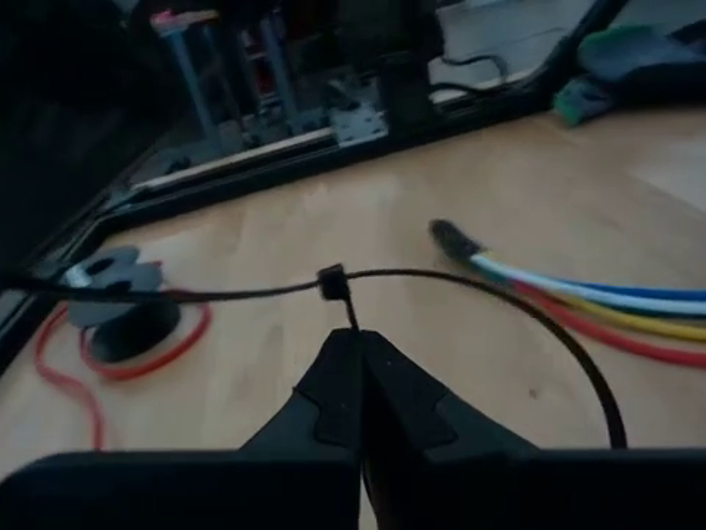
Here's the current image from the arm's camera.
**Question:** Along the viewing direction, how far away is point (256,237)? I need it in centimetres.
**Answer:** 41.2cm.

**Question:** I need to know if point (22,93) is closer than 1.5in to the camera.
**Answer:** Nope.

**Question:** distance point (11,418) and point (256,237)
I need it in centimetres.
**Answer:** 22.0cm.

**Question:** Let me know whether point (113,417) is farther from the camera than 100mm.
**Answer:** Yep.

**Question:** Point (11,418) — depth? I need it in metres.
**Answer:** 0.275m.

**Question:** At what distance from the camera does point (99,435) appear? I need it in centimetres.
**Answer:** 24.4cm.

